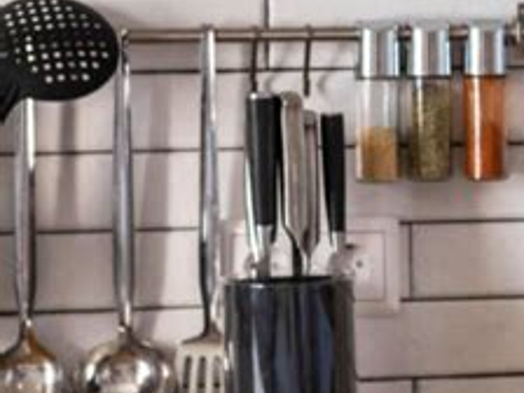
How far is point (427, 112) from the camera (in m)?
2.279
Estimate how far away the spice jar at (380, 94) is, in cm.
227.1
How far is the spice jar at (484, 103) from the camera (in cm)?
228.1
